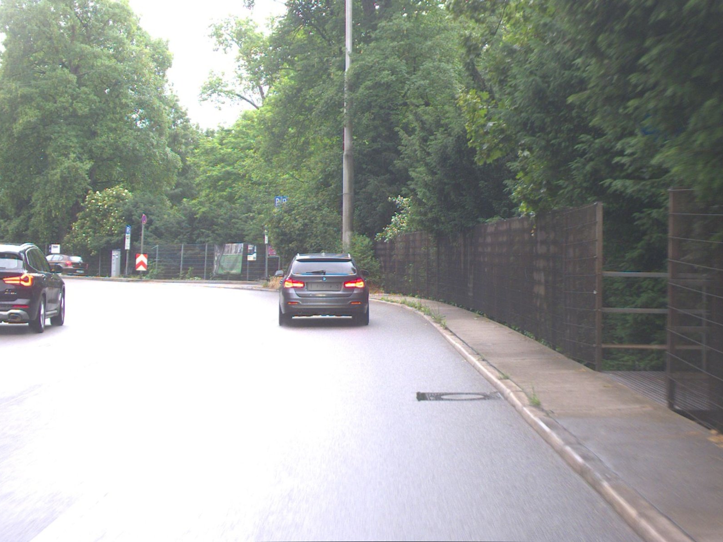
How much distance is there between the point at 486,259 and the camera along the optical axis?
34182mm

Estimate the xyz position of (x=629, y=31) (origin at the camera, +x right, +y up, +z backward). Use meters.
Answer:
(1.91, 1.70, -11.01)

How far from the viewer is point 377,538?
815 centimetres

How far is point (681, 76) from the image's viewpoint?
32.7 ft

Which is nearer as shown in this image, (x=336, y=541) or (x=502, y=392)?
(x=336, y=541)

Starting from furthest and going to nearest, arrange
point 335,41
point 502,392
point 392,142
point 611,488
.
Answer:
point 335,41 → point 392,142 → point 502,392 → point 611,488

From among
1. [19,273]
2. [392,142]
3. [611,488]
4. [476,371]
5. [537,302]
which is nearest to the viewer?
[611,488]

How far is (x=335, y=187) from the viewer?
58.5 m

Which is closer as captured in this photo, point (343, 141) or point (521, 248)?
point (521, 248)

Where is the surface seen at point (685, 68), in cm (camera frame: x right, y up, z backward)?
(207, 128, -984)

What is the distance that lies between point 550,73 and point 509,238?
10.3m

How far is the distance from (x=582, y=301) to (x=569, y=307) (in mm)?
1442

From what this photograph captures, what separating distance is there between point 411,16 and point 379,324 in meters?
24.9

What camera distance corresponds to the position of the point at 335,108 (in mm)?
56978

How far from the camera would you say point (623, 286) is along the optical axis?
20418mm

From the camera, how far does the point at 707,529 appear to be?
25.8 ft

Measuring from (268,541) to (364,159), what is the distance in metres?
45.5

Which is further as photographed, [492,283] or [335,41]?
[335,41]

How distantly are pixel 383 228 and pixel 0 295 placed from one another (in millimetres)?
30263

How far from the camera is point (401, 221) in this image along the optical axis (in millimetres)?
53273

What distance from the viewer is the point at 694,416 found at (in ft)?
44.0

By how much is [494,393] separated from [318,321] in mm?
13567

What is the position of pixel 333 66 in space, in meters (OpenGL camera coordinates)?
(-1.04, 7.54, -57.46)
